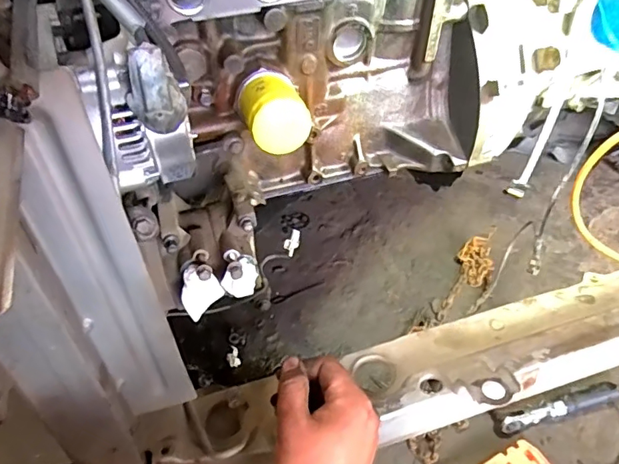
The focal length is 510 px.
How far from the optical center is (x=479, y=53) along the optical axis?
601 millimetres

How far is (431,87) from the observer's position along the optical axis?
67.6 centimetres

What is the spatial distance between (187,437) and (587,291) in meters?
0.485

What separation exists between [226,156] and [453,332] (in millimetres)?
331

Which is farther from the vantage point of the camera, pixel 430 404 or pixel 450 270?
pixel 450 270

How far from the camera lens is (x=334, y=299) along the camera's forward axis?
1260 mm

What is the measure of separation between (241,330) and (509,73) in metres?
0.822

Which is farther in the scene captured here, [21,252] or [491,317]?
[491,317]

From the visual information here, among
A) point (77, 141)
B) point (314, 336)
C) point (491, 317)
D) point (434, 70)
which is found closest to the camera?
point (77, 141)

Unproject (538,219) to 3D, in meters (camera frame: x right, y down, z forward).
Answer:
(0.610, -0.033, 1.351)

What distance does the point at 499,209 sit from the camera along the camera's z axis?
140.7 centimetres

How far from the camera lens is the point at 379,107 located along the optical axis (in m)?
0.667

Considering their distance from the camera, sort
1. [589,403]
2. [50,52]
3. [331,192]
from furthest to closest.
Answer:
[331,192] > [589,403] > [50,52]

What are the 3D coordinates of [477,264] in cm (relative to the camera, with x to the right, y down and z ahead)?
(41.2, 7.9, 124.2)

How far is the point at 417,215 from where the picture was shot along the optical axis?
4.605 ft

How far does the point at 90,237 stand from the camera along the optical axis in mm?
339

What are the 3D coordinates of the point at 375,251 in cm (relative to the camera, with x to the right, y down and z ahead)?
(17.3, 5.2, 133.6)

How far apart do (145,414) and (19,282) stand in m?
0.230

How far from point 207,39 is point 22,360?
354 mm

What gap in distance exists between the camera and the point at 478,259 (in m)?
1.248

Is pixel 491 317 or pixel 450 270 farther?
pixel 450 270

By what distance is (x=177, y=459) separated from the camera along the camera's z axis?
1.549ft

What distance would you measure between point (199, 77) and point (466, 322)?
1.342 feet
